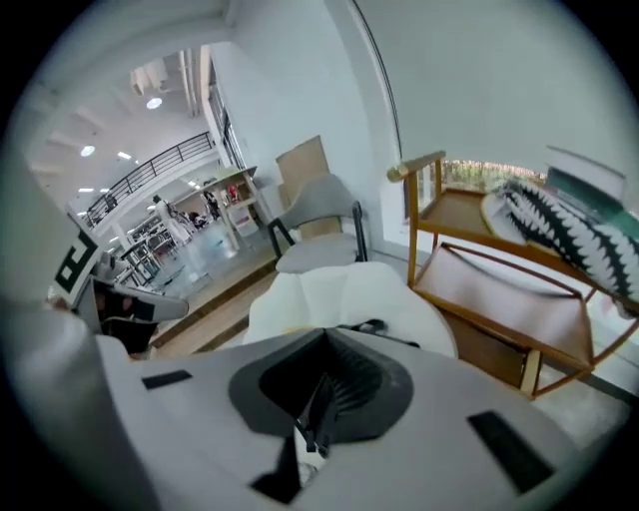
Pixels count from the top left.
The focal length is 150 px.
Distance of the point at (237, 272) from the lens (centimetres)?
135.0 cm
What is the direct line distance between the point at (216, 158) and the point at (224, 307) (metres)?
5.922 m
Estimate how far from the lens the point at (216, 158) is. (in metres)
4.224 m
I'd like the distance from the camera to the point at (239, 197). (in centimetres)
199.9 cm
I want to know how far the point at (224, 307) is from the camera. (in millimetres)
1148 mm
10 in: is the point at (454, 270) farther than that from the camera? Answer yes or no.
yes
